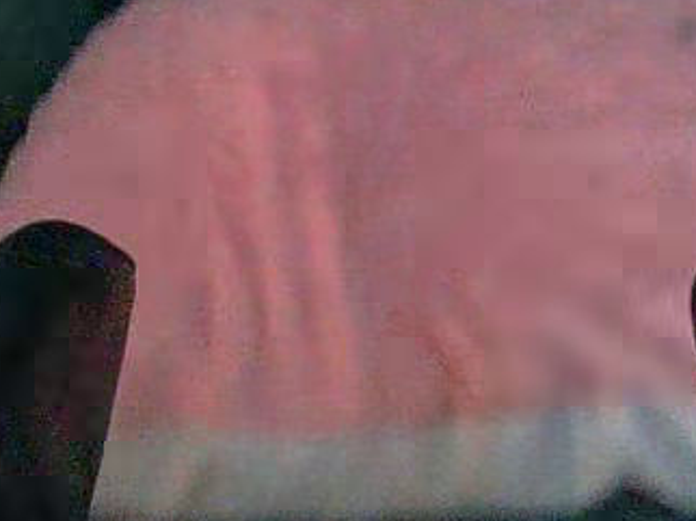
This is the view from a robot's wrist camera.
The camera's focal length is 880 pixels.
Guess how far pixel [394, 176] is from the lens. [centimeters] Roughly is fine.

About 21 cm.

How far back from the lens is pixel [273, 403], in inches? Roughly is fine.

7 in or so.

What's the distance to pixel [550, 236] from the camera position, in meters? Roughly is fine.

About 0.20 m from the camera.

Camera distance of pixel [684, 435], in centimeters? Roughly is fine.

Approximately 18 cm.

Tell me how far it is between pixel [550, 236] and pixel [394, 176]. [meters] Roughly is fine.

It comes to 0.04 m.

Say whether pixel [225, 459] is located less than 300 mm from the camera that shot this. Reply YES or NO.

YES.

